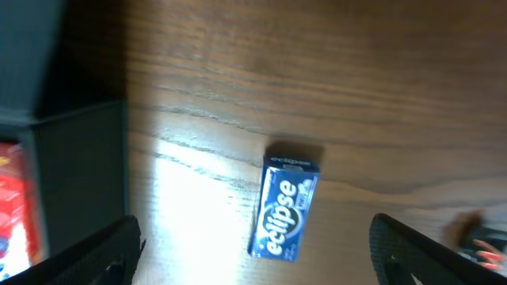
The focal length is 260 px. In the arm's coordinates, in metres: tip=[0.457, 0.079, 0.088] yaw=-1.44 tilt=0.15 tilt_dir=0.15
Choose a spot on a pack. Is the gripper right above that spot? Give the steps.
Pack: pixel (287, 210)
Going straight down, the gripper lands at: (252, 152)
Error right in the image ~ 0.024 m
Error up in the image ~ -0.034 m
Image right, in the arm's axes = (cos(yaw), sin(yaw)) = (cos(-1.44), sin(-1.44)) = (0.130, -0.991)
Image up, in the arm's axes = (-sin(yaw), cos(yaw)) = (0.991, 0.130)
Move = error right * image right + error up * image up = 0.024 * (0.130, -0.991) + (-0.034) * (0.991, 0.130) = (-0.031, -0.028) m
Target = tip + move = (0.457, 0.079) + (-0.031, -0.028) = (0.426, 0.051) m
Distance to move = sqrt((-0.031)**2 + (-0.028)**2) = 0.042 m
Lined up (within 0.02 m)? 0.042 >= 0.02, so no
